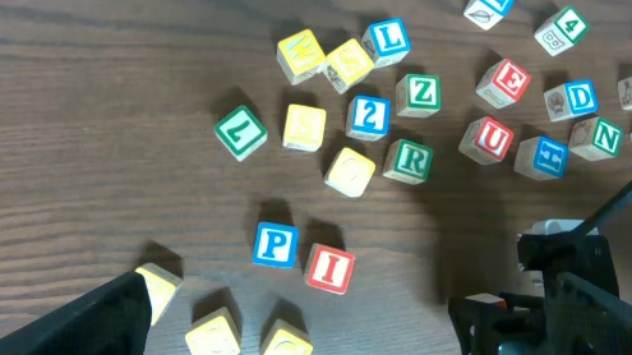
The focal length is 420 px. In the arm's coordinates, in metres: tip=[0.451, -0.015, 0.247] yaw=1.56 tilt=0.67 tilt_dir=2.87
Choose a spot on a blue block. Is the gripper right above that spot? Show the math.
Blue block: pixel (277, 235)
Going straight down, the gripper lands at: (280, 251)
Gap right in the picture ~ -0.002 m
Gap up in the picture ~ 0.012 m
Picture right, in the arm's axes = (cos(yaw), sin(yaw)) = (cos(1.56), sin(1.56)) = (0.011, 1.000)
Picture up, in the arm's axes = (-sin(yaw), cos(yaw)) = (-1.000, 0.011)
Move = gap right * picture right + gap up * picture up = -0.002 * (0.011, 1.000) + 0.012 * (-1.000, 0.011) = (-0.012, -0.002) m
Goal = tip + move = (0.451, -0.015) + (-0.012, -0.002) = (0.439, -0.017) m
Distance to move = sqrt((-0.012)**2 + (-0.002)**2) = 0.012 m
Lined up (within 0.02 m)? 0.012 < 0.02, so yes
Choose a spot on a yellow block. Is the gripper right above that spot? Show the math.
Yellow block: pixel (211, 340)
Going straight down, the gripper lands at: (280, 251)
Gap right in the picture ~ -0.046 m
Gap up in the picture ~ -0.062 m
Picture right, in the arm's axes = (cos(yaw), sin(yaw)) = (cos(1.56), sin(1.56)) = (0.011, 1.000)
Picture up, in the arm's axes = (-sin(yaw), cos(yaw)) = (-1.000, 0.011)
Move = gap right * picture right + gap up * picture up = -0.046 * (0.011, 1.000) + (-0.062) * (-1.000, 0.011) = (0.061, -0.047) m
Goal = tip + move = (0.451, -0.015) + (0.061, -0.047) = (0.512, -0.062) m
Distance to move = sqrt(0.061**2 + (-0.047)**2) = 0.077 m
Lined up (within 0.02 m)? 0.077 >= 0.02, so no
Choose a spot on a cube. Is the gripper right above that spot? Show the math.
Cube: pixel (240, 130)
Going straight down, the gripper lands at: (280, 251)
Gap right in the picture ~ -0.034 m
Gap up in the picture ~ 0.090 m
Picture right, in the arm's axes = (cos(yaw), sin(yaw)) = (cos(1.56), sin(1.56)) = (0.011, 1.000)
Picture up, in the arm's axes = (-sin(yaw), cos(yaw)) = (-1.000, 0.011)
Move = gap right * picture right + gap up * picture up = -0.034 * (0.011, 1.000) + 0.090 * (-1.000, 0.011) = (-0.090, -0.033) m
Goal = tip + move = (0.451, -0.015) + (-0.090, -0.033) = (0.361, -0.048) m
Distance to move = sqrt((-0.090)**2 + (-0.033)**2) = 0.096 m
Lined up (within 0.02 m)? 0.096 >= 0.02, so no
